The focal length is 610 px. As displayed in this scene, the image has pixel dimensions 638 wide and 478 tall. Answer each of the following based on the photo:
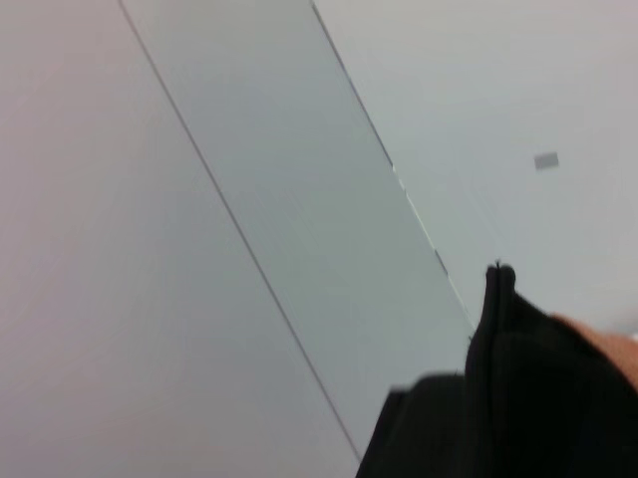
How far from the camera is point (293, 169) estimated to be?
74.0cm

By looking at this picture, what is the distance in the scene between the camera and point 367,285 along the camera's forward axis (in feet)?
2.545

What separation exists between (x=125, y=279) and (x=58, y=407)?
0.375 feet

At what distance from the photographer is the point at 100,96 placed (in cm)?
53.6

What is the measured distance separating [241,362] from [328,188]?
31.0 centimetres

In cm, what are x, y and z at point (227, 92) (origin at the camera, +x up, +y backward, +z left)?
(17.1, -69.2, 9.6)

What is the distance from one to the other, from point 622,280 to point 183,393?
0.667 metres

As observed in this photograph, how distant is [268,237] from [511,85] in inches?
17.58

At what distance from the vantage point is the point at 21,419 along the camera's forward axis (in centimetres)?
38.2

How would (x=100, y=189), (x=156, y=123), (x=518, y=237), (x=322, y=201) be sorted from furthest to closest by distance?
1. (x=518, y=237)
2. (x=322, y=201)
3. (x=156, y=123)
4. (x=100, y=189)

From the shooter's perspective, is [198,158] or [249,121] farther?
[249,121]

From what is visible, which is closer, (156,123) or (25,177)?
(25,177)

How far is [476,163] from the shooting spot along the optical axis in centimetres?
91.1

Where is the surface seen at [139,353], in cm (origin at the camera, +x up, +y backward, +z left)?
(-8.5, -46.9, 13.3)

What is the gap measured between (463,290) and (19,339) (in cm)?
71.8

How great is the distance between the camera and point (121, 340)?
1.508 ft

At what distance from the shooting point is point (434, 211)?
957 millimetres

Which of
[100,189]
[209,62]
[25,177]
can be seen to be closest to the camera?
[25,177]

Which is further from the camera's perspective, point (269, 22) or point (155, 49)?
point (269, 22)

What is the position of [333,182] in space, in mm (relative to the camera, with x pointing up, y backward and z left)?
(79, -804, -28)

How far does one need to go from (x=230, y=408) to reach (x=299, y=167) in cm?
33.2

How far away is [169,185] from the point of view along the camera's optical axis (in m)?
0.563

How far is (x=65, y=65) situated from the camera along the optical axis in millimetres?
518
